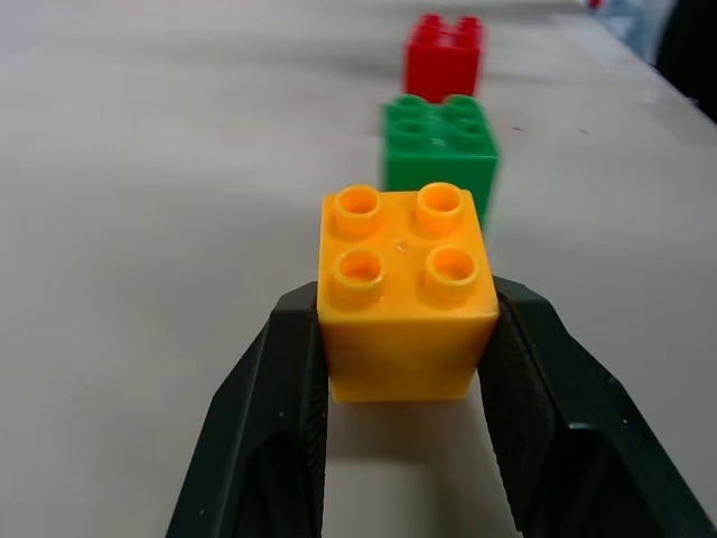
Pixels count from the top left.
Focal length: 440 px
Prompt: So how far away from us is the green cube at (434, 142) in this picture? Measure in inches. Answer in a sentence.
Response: The green cube at (434, 142) has a depth from the camera of 4.9 in.

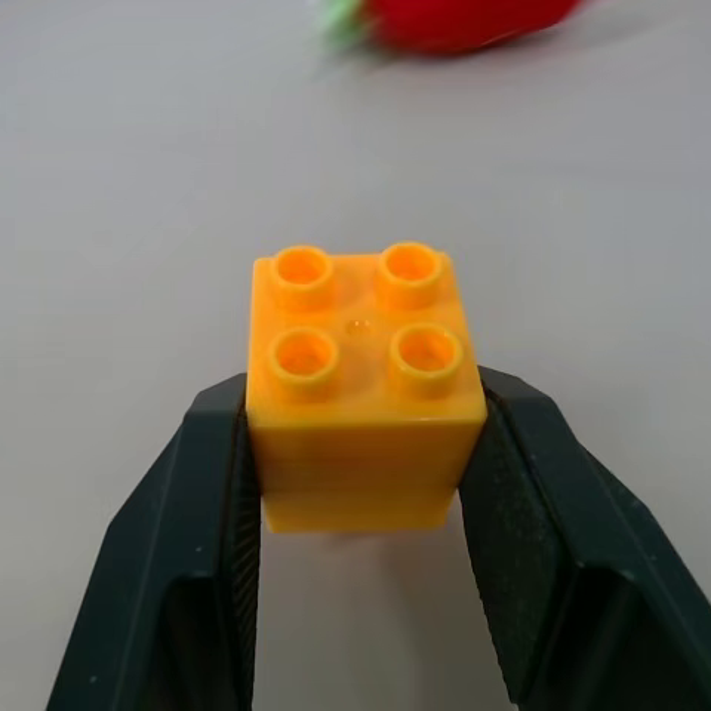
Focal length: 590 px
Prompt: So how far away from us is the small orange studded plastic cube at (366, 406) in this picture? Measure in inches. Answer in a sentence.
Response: The small orange studded plastic cube at (366, 406) has a depth from the camera of 3.0 in.

